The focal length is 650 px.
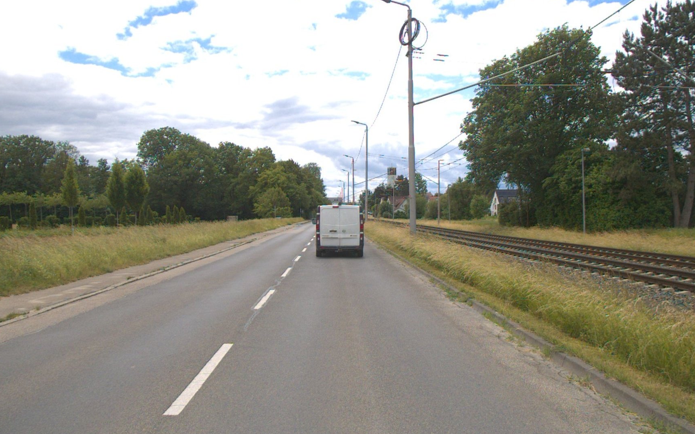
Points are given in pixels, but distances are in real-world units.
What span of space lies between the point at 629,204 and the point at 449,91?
2929cm

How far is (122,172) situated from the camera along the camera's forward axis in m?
47.6

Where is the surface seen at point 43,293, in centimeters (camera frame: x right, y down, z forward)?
(-637, 153, 1370)

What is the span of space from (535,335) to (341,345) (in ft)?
8.24

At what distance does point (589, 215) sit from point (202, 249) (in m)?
33.6

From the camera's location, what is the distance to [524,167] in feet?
205

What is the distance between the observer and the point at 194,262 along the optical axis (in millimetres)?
22799

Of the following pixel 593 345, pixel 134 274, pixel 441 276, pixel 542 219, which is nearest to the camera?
pixel 593 345

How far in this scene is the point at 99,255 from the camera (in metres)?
19.0

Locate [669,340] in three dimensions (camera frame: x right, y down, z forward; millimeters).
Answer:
(2943, 1080, 5997)

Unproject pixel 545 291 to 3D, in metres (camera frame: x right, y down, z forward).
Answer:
(2.54, 0.91, 8.42)

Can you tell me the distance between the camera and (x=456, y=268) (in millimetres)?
15750

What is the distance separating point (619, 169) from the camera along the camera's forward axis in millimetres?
47020

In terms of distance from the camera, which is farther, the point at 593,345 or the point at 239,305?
the point at 239,305

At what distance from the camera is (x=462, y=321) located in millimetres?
9796

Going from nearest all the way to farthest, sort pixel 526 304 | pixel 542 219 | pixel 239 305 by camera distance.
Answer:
pixel 526 304 < pixel 239 305 < pixel 542 219

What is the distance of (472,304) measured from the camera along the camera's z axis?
11630 mm

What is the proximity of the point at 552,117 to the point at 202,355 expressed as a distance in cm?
5855

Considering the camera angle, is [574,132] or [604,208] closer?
[604,208]

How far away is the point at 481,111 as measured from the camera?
209 feet

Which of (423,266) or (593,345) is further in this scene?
(423,266)

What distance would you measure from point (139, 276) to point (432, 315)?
944 cm

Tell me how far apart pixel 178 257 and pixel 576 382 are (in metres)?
20.8
